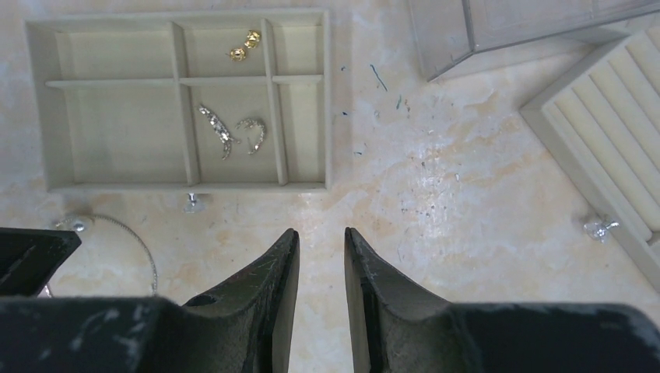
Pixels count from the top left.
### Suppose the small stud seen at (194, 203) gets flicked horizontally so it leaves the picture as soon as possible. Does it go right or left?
left

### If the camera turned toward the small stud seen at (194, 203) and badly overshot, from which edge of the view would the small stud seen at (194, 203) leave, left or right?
right

